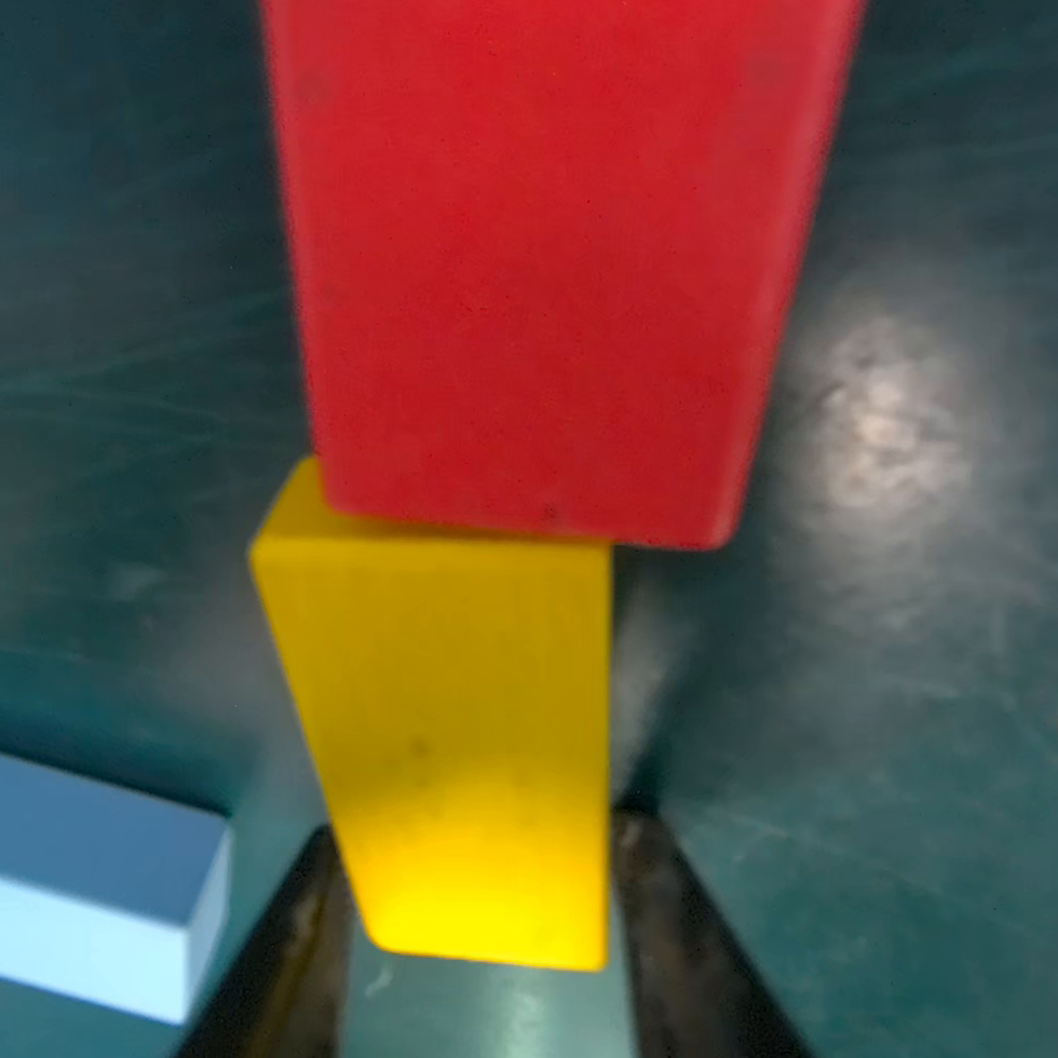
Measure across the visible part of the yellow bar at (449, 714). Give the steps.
Physical size ~ 2.9 cm
Edges: (300, 713), (607, 716)
Apparent size = sqrt((607 - 300)**2 + (716 - 713)**2) = 307 px
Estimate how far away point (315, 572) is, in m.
0.060
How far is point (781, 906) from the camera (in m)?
0.097
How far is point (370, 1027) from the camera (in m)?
0.127
